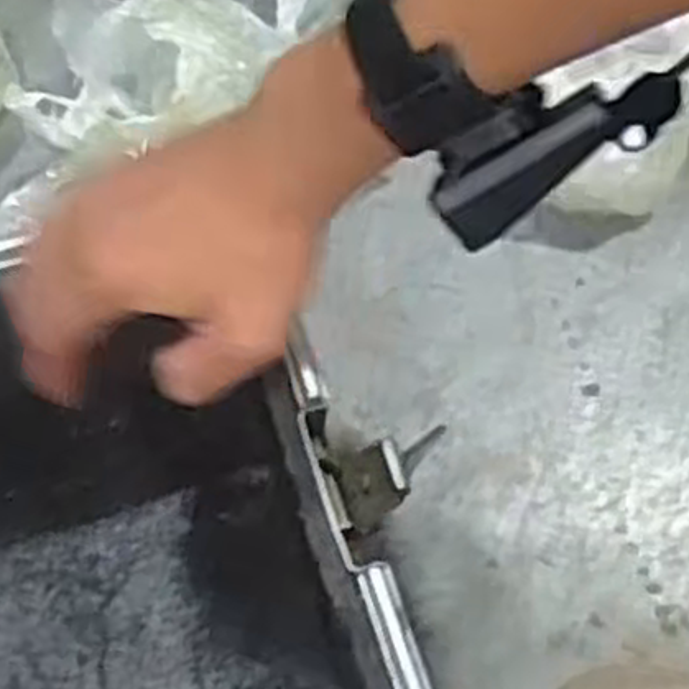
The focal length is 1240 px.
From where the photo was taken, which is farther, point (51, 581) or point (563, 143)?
point (51, 581)

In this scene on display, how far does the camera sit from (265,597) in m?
0.664

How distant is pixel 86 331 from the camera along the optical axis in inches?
18.18

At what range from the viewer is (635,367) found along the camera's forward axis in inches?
30.24

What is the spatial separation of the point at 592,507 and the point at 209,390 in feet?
1.115

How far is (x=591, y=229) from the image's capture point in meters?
0.786

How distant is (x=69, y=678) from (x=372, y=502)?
219mm

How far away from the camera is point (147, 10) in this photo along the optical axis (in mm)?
758

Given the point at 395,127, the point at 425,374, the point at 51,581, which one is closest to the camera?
the point at 395,127

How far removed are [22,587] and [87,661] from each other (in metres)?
0.055

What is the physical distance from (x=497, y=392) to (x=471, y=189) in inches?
12.92

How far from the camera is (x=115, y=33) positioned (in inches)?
30.72

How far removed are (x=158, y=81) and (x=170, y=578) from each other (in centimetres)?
33.0

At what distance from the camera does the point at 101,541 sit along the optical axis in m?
0.672

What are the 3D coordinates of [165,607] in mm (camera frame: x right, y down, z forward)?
(-96, 140, 660)

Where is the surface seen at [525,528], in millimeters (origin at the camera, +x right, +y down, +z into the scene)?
(104, 106, 721)

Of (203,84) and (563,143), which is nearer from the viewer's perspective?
(563,143)

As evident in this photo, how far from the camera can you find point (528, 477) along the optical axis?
0.732m

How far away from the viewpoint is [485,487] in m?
0.727

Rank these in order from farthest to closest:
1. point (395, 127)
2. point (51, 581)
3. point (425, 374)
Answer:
1. point (425, 374)
2. point (51, 581)
3. point (395, 127)

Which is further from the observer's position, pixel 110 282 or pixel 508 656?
pixel 508 656

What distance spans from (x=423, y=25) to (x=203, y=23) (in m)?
0.370

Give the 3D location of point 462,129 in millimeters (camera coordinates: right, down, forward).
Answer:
(40, -73, 420)
